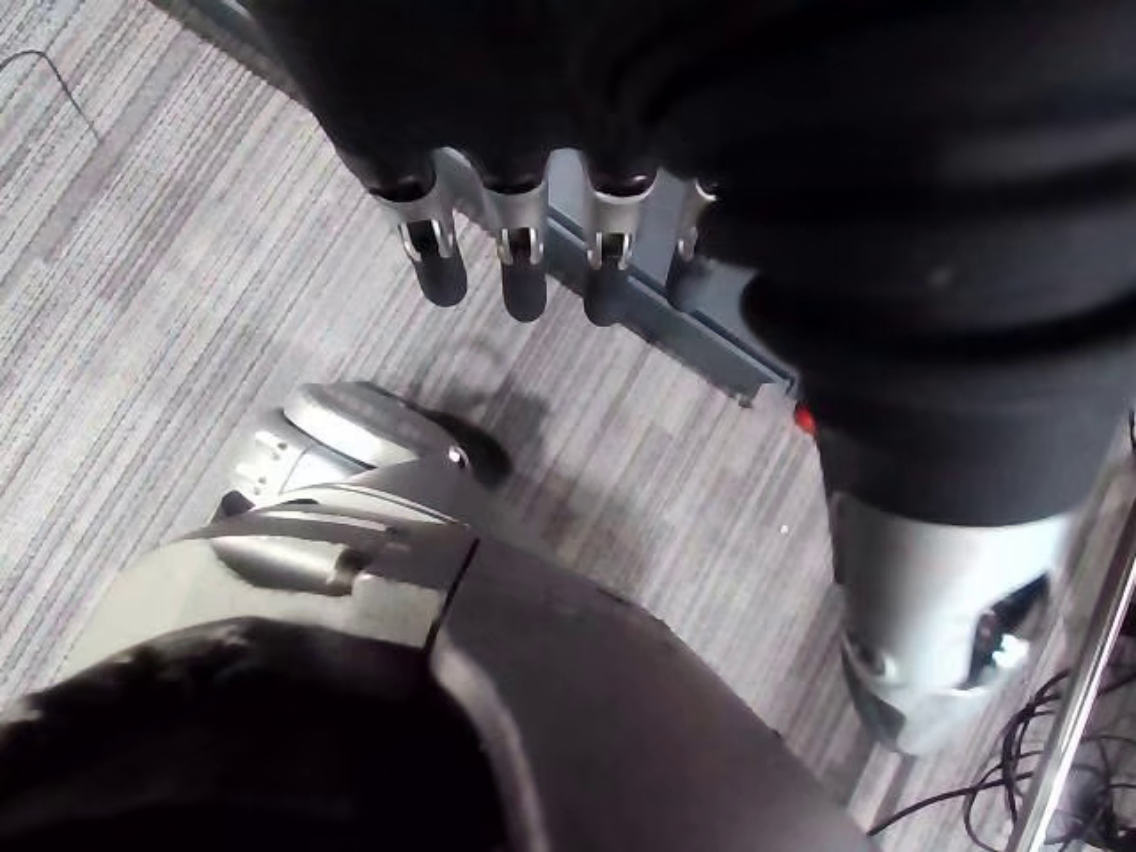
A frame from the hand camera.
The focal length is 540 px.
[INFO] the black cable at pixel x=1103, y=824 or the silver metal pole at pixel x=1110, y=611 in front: the silver metal pole
